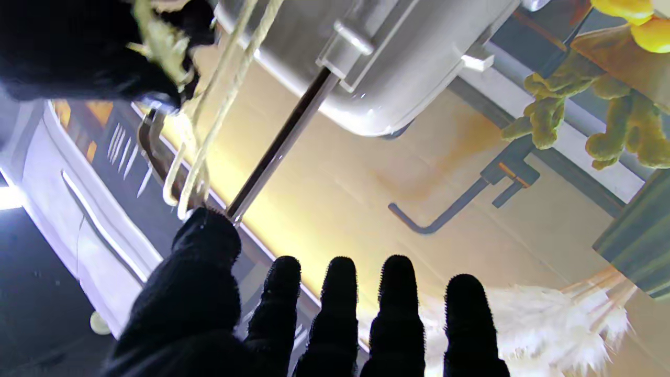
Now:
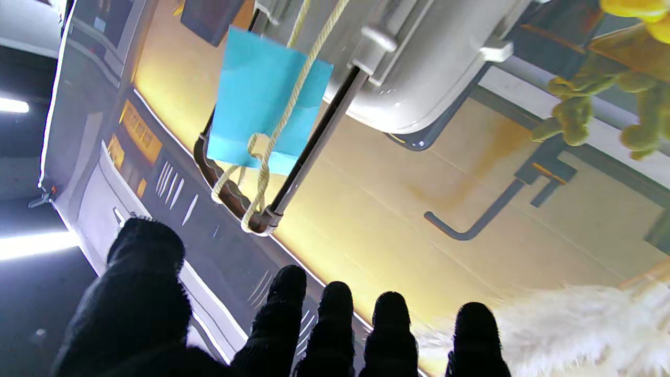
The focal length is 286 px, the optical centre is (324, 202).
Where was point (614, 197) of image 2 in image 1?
[571, 204]
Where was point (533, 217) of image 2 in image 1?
[492, 217]
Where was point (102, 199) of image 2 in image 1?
[48, 159]
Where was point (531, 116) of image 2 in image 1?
[503, 113]
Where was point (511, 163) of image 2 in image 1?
[477, 161]
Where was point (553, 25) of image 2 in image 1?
[538, 15]
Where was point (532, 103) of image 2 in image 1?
[506, 99]
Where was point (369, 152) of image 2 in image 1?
[337, 135]
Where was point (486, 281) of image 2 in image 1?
[440, 275]
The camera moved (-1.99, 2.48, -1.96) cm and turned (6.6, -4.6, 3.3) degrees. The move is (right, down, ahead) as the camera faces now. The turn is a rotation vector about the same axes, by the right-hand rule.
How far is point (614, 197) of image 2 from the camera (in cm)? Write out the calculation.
In image 1: (571, 204)
Lens distortion: small
With the camera's turn undone = (571, 204) rotated by (-6.6, 4.6, -3.3) degrees = (616, 222)
Shift in y = 222 - 197 = 25 px
Pixels from centre = 222 - 202 = 20 px
Depth = (focal length · move down - pixels from centre · move ahead) / shift = (286 · 2.48 - 20 · (-1.96)) / 25 = (709.28 - (-39.2)) / 25 = 748.48 / 25 = 29.9 cm
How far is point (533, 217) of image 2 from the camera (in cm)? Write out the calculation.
In image 1: (492, 217)
Lens distortion: small
With the camera's turn undone = (492, 217) rotated by (-6.6, 4.6, -3.3) degrees = (528, 241)
Shift in y = 241 - 217 = 24 px
Pixels from centre = 241 - 202 = 39 px
Depth = (focal length · move down - pixels from centre · move ahead) / shift = (286 · 2.48 - 39 · (-1.96)) / 24 = (709.28 - (-76.44)) / 24 = 785.72 / 24 = 32.7 cm
